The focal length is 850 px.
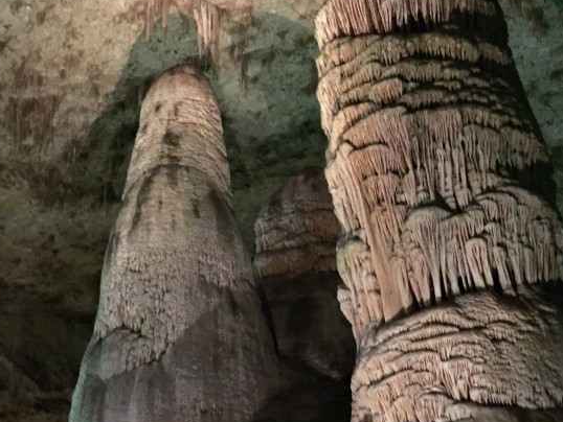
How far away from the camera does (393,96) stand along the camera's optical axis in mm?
5419

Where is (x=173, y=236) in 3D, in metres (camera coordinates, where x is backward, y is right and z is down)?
(-7.45, -0.96, 0.23)

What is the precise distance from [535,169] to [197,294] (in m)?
3.09

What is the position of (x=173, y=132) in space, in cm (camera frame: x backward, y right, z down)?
(-829, -106, -77)

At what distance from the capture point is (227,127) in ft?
37.2

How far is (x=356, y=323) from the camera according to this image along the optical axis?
526 cm

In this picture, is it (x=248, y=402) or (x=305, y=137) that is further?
(x=305, y=137)

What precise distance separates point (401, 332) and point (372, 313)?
1.51 feet

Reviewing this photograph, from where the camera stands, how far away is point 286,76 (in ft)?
34.8

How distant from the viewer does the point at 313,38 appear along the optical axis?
998 cm

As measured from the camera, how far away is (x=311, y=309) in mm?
8407

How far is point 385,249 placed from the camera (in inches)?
201

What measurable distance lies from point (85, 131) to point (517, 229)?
723 centimetres

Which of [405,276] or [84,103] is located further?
[84,103]

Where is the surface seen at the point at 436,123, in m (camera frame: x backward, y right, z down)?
(-5.21, 0.94, -0.53)

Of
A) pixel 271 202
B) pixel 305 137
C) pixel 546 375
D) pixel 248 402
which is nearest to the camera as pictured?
pixel 546 375

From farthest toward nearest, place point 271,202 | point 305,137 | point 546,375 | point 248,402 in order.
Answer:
point 305,137, point 271,202, point 248,402, point 546,375

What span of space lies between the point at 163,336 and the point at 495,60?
132 inches

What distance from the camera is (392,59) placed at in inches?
218

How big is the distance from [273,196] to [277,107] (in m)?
1.82

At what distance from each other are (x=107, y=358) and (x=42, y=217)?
214 inches

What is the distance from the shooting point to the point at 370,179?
5.30m

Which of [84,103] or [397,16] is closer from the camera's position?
[397,16]
